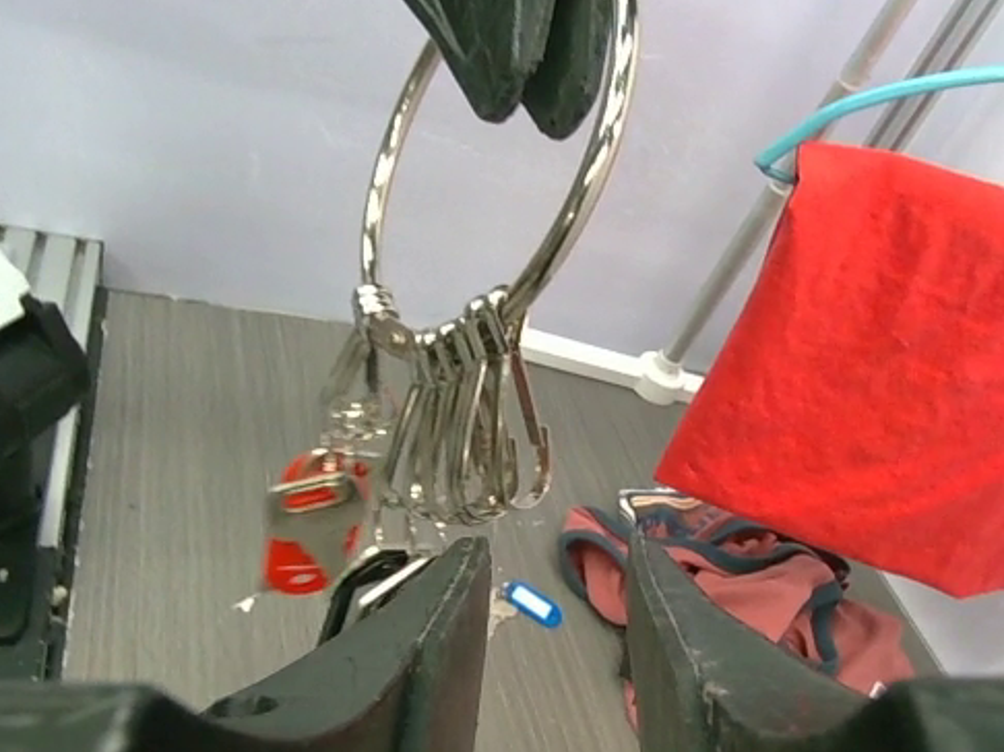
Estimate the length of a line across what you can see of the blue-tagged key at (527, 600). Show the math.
Actual span ≈ 5.1 cm
Edges: (504, 585), (561, 622)
Span in pixels = sqrt((561 - 504)^2 + (622 - 585)^2) = 68 px
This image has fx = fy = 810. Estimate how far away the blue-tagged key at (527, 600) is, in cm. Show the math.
Distance = focal length * actual span / span in pixels = 810 * 5.1 / 68 = 60.8 cm
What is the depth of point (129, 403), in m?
0.605
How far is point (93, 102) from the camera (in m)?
0.637
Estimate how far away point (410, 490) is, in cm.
16.1
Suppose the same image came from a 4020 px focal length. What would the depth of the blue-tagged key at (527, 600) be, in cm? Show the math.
Distance = focal length * actual span / span in pixels = 4020 * 5.1 / 68 = 301.5 cm
